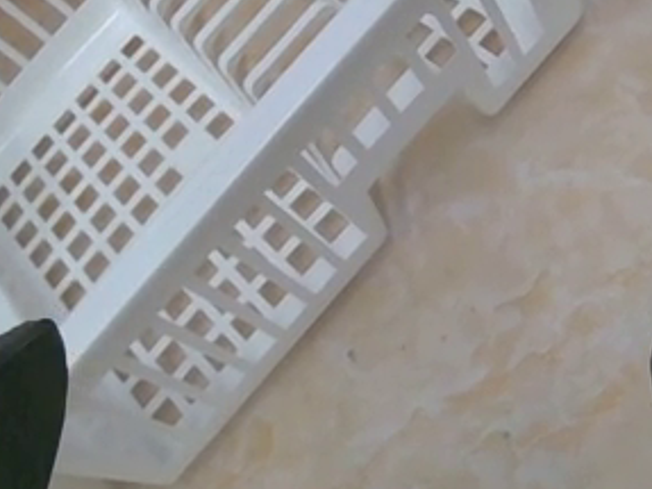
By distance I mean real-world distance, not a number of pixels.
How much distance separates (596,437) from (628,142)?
131 millimetres

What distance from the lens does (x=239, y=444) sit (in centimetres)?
46.3

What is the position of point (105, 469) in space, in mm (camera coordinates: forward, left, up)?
(395, 86, -88)

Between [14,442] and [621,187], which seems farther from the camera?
[621,187]

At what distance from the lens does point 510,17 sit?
0.412 m

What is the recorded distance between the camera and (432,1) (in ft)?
1.123

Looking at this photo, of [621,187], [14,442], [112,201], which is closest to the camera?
[14,442]

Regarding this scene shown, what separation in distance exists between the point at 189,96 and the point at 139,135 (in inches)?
1.39

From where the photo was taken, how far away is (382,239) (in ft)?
1.503

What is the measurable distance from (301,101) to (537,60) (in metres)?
0.150

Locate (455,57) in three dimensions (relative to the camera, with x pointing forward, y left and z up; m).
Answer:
(0.410, -0.055, 0.079)

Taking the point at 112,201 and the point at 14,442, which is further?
the point at 112,201

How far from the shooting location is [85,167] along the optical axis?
0.564 m

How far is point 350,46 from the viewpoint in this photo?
327 mm

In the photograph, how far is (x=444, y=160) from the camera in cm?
46.9

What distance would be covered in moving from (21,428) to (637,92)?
36.2 cm

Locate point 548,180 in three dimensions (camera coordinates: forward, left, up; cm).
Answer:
(43.8, -10.1, 2.9)

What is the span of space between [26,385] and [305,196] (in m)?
0.343

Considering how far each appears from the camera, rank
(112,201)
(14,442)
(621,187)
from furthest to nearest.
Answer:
(112,201), (621,187), (14,442)

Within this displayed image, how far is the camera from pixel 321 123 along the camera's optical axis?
1.125 ft

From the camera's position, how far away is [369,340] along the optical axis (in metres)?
0.451

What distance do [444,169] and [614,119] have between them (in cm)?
8.3
